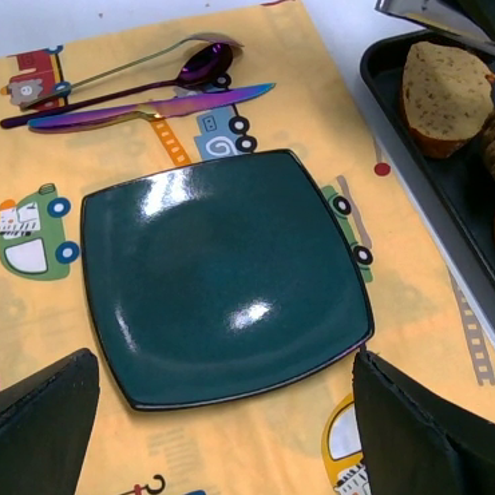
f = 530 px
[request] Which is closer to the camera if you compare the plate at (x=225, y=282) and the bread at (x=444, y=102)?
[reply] the plate
